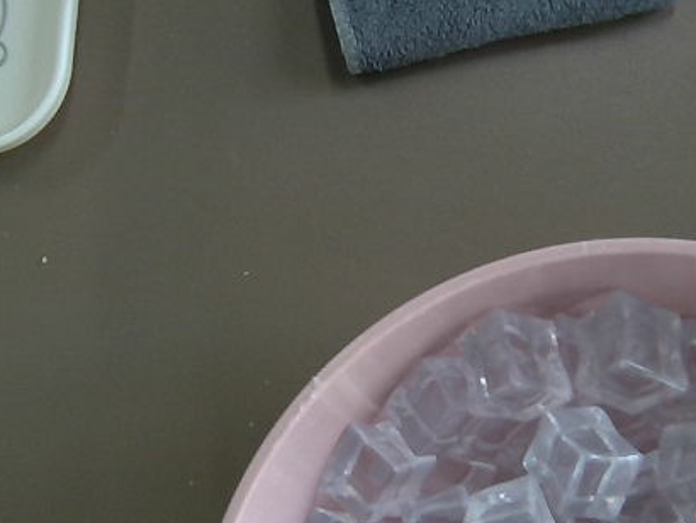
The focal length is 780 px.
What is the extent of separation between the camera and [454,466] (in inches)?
8.28

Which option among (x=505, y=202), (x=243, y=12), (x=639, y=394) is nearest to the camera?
(x=639, y=394)

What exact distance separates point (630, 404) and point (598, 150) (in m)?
0.109

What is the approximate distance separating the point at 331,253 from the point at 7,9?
15.6 cm

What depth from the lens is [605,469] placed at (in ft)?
0.672

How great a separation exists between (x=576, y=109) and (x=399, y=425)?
0.138 m

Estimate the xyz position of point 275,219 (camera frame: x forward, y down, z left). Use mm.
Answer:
(288, -15, 26)

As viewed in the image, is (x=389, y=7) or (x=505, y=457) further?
(x=389, y=7)

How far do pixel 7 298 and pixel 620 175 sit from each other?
0.227 meters

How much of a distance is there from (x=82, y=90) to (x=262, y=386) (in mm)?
130

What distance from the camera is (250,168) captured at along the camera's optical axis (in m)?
0.292

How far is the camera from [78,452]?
0.283 meters

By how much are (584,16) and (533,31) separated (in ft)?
0.059

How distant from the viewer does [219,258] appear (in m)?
0.288

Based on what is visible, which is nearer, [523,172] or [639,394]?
[639,394]

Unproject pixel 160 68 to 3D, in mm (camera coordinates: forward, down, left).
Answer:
(301, -72, 70)

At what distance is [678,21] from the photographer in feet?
0.924

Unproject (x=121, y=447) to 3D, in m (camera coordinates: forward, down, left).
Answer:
(0.282, 0.067, 0.081)

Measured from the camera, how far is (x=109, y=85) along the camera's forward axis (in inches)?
11.91

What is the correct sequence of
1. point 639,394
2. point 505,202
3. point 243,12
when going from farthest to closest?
1. point 243,12
2. point 505,202
3. point 639,394

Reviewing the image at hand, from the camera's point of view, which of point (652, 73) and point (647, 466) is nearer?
point (647, 466)

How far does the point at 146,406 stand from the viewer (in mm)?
283

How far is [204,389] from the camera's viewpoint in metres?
0.282
